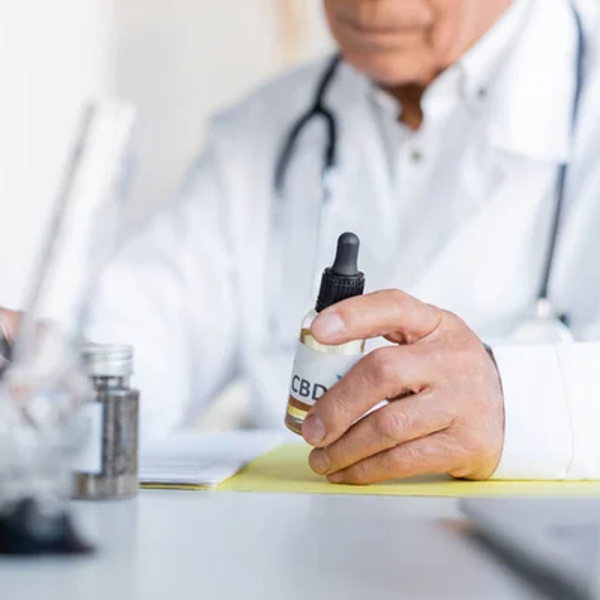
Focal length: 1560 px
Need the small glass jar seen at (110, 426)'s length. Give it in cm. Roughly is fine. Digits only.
7
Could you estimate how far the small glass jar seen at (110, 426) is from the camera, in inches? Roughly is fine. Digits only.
30
